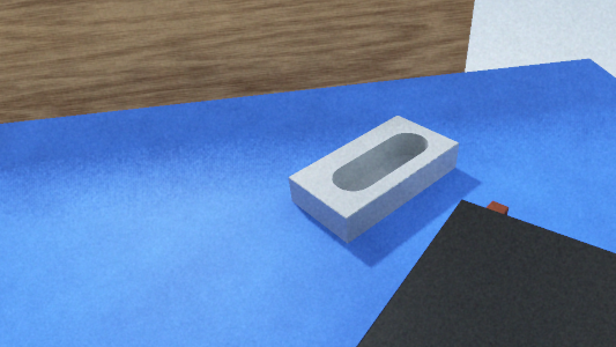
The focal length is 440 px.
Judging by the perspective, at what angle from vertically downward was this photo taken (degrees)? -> Around 53 deg.
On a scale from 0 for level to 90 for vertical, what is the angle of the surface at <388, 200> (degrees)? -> Around 90 deg.
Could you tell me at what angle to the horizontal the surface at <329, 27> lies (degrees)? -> Around 90 deg.
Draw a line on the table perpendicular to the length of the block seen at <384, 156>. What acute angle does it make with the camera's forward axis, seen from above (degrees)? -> Around 39 deg.
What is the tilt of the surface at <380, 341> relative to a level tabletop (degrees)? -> Around 0 deg.
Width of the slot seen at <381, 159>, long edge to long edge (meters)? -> Around 0.03 m.
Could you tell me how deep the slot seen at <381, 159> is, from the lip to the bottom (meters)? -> Around 0.02 m.
